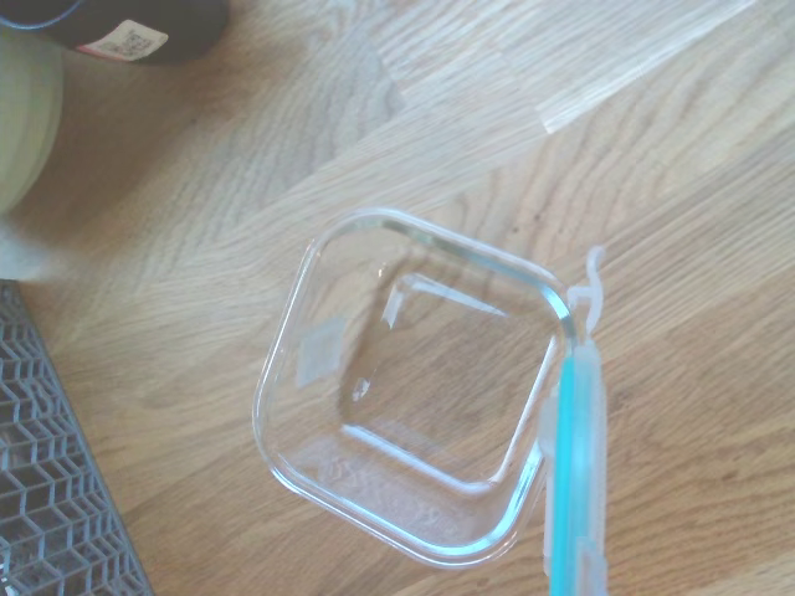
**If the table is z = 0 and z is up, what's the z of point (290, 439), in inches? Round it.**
0

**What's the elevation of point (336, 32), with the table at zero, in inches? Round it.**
0

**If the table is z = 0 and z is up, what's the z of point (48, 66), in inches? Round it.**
2

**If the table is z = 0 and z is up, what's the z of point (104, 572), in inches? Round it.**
1

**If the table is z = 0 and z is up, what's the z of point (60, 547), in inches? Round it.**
2

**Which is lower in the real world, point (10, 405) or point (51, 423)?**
point (51, 423)

